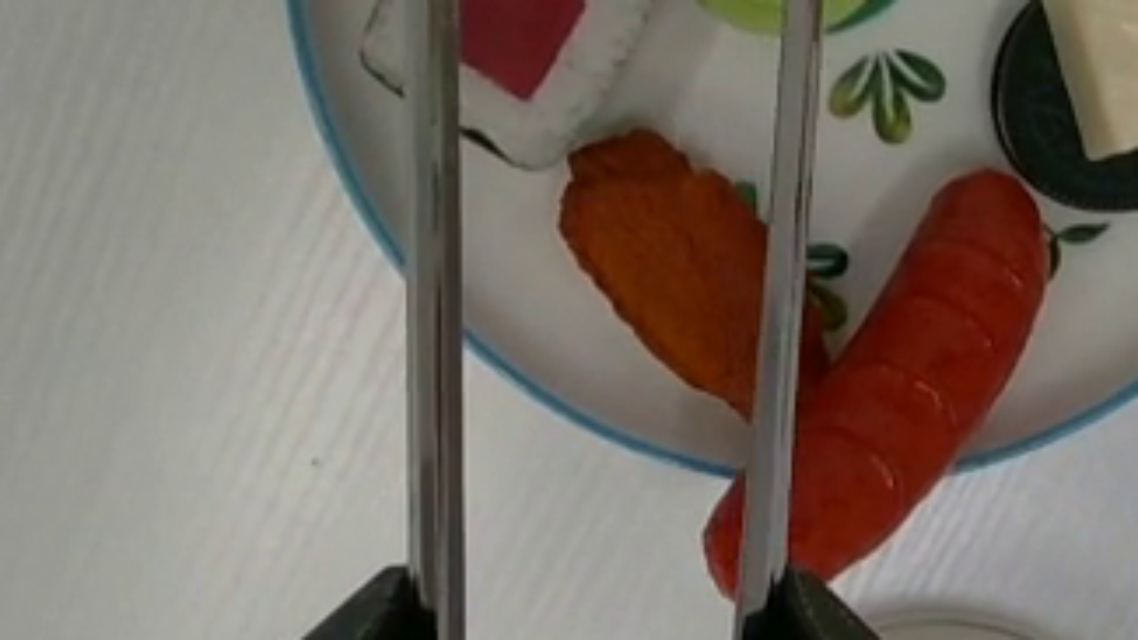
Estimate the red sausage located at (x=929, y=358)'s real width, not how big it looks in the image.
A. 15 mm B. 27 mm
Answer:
B
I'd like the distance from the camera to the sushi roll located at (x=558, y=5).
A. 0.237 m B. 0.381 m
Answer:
A
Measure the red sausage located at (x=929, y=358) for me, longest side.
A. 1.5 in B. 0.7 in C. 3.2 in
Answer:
C
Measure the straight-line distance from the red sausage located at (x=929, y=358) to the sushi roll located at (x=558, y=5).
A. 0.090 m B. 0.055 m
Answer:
A
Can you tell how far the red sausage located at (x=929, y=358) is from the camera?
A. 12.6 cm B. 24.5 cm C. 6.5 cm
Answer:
B
